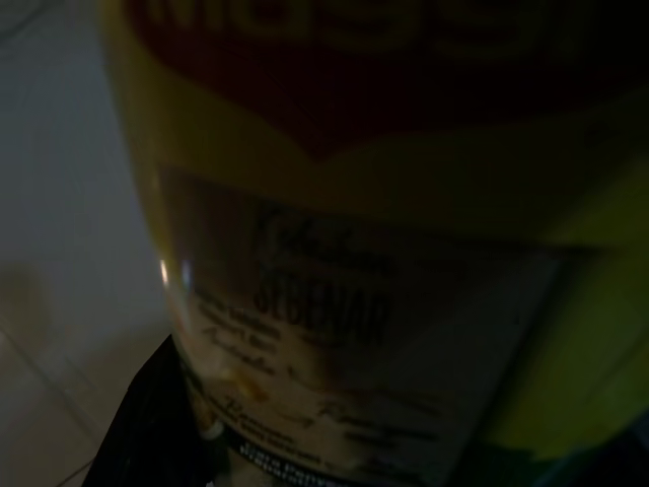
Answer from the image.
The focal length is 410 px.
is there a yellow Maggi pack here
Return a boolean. True
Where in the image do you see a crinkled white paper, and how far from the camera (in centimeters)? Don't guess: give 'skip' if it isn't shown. skip
